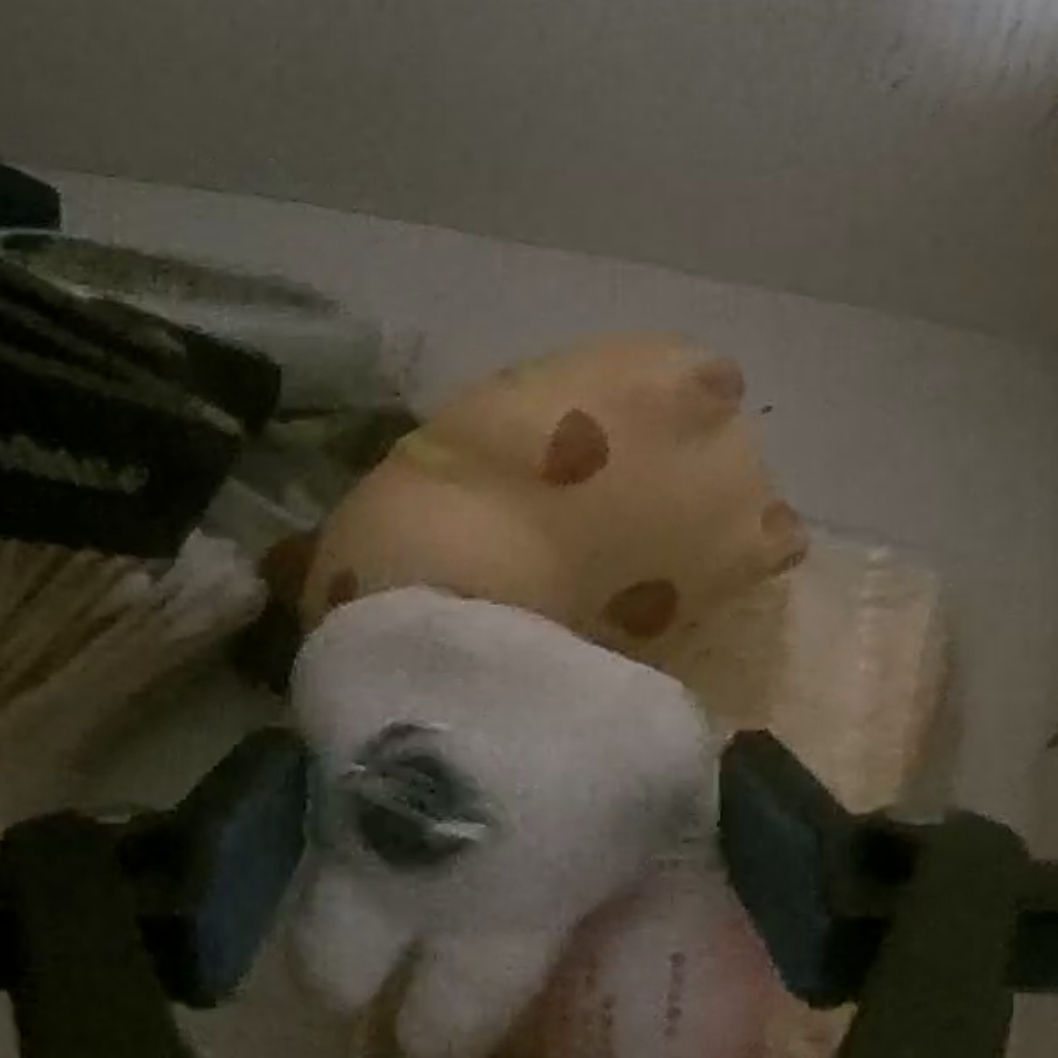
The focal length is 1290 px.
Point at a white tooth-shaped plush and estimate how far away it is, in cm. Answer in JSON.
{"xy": [502, 772], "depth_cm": 13.1}
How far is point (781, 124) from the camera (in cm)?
24.7
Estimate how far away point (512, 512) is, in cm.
17.8
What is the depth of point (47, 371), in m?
0.117
